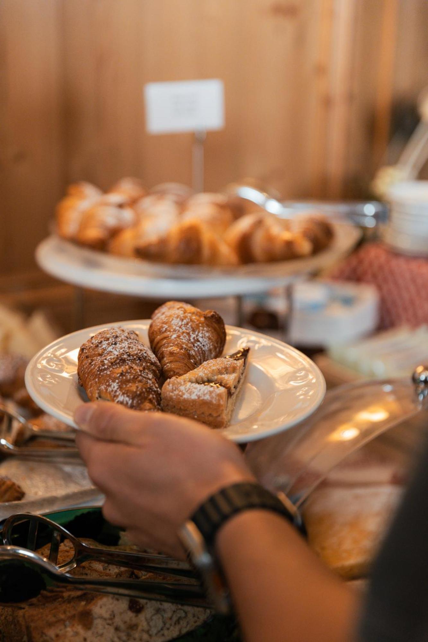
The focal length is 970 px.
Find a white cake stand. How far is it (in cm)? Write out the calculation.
Position in the image: (182, 277)
Edges: (40, 267), (356, 241)
Span in pixels = √((356 − 40)² + (267 − 241)²) = 317 px
Real span ≈ 31.9 cm
Distance from the camera = focal length × real span / span in pixels = 970 × 31.9 / 317 = 97.6 cm
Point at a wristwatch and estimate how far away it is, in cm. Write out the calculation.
Position in the image: (212, 523)
Edges: (198, 570), (261, 486)
Span in pixels = √((261 − 198)² + (570 − 486)²) = 105 px
Real span ≈ 5.9 cm
Distance from the camera = focal length × real span / span in pixels = 970 × 5.9 / 105 = 54.5 cm
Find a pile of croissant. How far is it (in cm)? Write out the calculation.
Position in the image: (183, 226)
Edges: (56, 212), (329, 241)
Span in pixels = √((329 − 56)² + (241 − 212)²) = 275 px
Real span ≈ 29.3 cm
Distance from the camera = focal length × real span / span in pixels = 970 × 29.3 / 275 = 103.3 cm
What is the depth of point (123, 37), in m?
1.315
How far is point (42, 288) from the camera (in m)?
1.367
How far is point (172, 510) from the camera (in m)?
0.551
